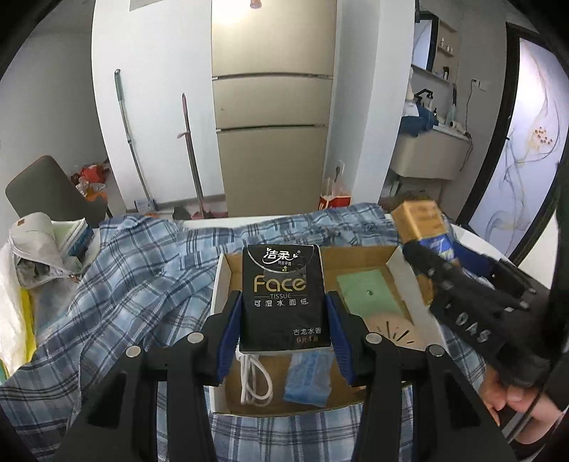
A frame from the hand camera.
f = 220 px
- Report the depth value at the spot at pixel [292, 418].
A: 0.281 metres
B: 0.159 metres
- B: 0.159 metres
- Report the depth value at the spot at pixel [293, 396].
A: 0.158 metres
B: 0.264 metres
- A: 0.158 metres
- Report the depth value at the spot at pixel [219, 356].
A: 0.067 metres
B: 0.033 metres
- A: 0.067 metres
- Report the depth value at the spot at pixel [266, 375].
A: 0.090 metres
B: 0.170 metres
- B: 0.170 metres
